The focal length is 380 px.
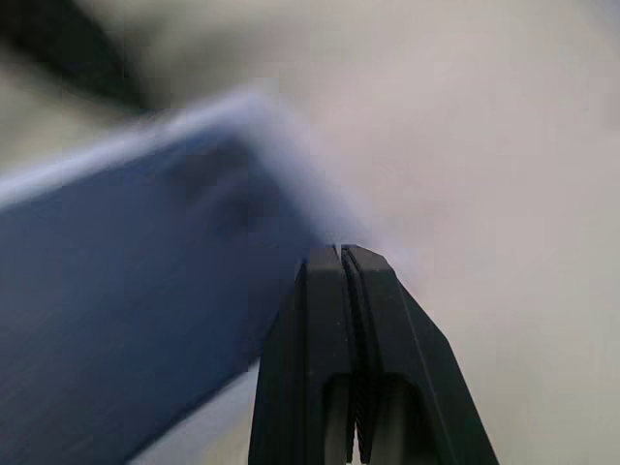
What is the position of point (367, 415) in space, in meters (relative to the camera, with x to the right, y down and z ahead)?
(0.010, 0.030, 0.062)

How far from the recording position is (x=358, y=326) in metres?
0.067

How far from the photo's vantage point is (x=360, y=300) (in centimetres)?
6.9

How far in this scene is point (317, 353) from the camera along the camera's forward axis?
6.0 cm

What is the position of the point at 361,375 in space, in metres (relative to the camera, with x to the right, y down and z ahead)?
(0.009, 0.023, 0.062)

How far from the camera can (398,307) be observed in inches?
2.66

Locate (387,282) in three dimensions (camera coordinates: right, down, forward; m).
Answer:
(0.015, 0.010, 0.072)

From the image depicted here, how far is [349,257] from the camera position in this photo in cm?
8.4

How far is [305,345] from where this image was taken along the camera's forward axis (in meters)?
0.062

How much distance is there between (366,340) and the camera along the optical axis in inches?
2.48

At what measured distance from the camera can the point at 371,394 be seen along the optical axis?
0.060 metres

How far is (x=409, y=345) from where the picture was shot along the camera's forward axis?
0.204ft
